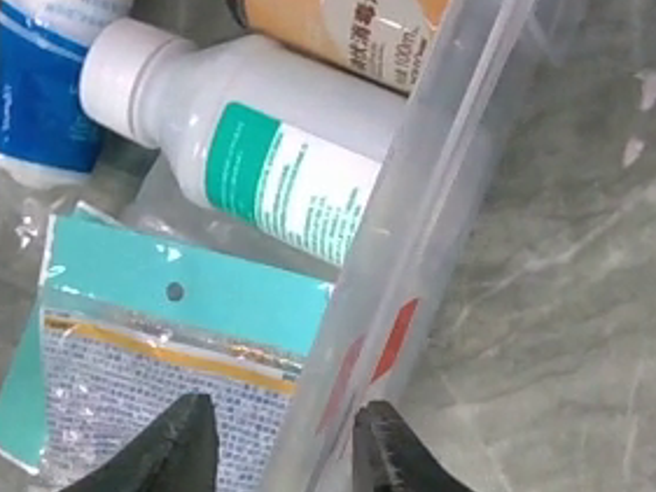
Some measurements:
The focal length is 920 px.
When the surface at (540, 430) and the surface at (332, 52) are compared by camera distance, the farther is the surface at (540, 430).
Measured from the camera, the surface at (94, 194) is 27.5 cm away.
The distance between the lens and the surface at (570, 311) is 23.8 cm.
